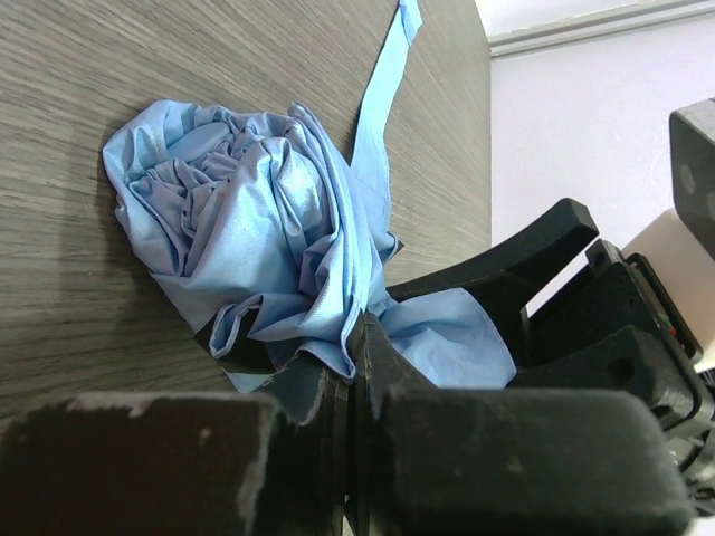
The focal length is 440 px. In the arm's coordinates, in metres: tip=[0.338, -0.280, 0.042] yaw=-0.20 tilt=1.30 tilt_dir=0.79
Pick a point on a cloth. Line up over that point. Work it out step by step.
Cloth: pixel (244, 211)
Going straight down, the gripper lands at: (348, 324)
Gap right in the image ~ -0.047 m
Gap up in the image ~ 0.031 m
Image right, in the arm's axes = (cos(yaw), sin(yaw)) = (cos(-0.20), sin(-0.20)) = (0.980, -0.199)
Image up, in the arm's axes = (-sin(yaw), cos(yaw)) = (0.199, 0.980)
Move = gap right * image right + gap up * image up = -0.047 * (0.980, -0.199) + 0.031 * (0.199, 0.980) = (-0.040, 0.040) m
Goal = tip + move = (0.338, -0.280) + (-0.040, 0.040) = (0.298, -0.240) m
Length of the move = sqrt((-0.040)**2 + 0.040**2) = 0.057 m
Lined up before the move (within 0.02 m)? 0.057 >= 0.02, so no
